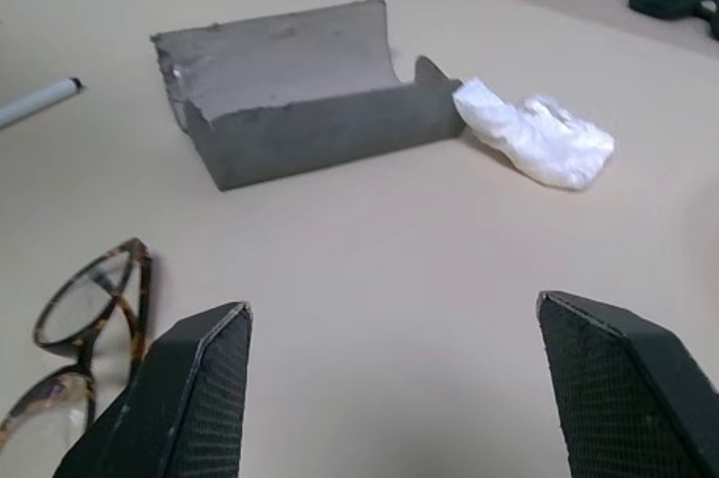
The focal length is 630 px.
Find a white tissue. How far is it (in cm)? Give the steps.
Pixel: (553, 145)
Opposite edges: (459, 88), (598, 173)
Apparent size = sqrt((598 - 459)^2 + (173 - 88)^2) = 163 px
Physical size ≈ 8.8 cm
Distance = focal length * physical size / apparent size = 630 * 8.8 / 163 = 34.0 cm
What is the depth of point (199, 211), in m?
0.309
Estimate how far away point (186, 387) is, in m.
0.070
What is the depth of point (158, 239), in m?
0.292
